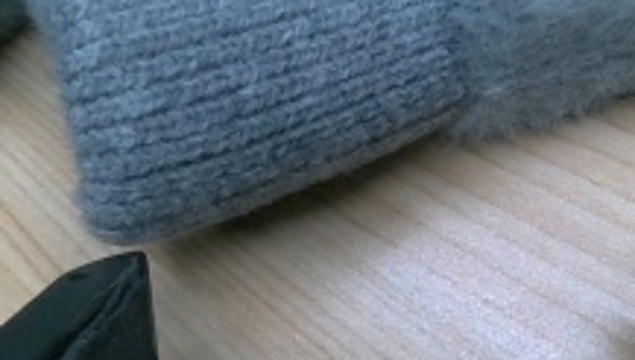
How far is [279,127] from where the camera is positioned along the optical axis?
0.095 m

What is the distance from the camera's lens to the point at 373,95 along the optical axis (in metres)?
0.099

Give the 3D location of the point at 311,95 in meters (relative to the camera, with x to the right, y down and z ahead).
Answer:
(-0.001, -0.012, 0.096)

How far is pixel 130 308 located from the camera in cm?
7.7

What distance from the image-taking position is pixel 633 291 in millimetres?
103

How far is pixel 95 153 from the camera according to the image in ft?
0.293

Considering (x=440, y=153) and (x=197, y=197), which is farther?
(x=440, y=153)

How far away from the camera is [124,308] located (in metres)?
0.075

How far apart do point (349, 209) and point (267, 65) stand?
0.033 meters

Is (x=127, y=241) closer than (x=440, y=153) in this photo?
Yes

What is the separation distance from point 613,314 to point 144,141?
0.078m

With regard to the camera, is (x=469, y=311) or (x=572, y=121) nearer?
(x=469, y=311)

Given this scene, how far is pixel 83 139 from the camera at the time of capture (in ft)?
0.294

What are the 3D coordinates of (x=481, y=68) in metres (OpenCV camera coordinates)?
(0.027, -0.018, 0.105)

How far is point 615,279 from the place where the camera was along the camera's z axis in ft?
0.343

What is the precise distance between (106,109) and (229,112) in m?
0.016

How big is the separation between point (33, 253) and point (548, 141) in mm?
97

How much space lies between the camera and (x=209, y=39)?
0.093 m

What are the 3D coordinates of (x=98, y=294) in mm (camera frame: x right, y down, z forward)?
(-25, 13, 74)

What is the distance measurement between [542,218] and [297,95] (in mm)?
50
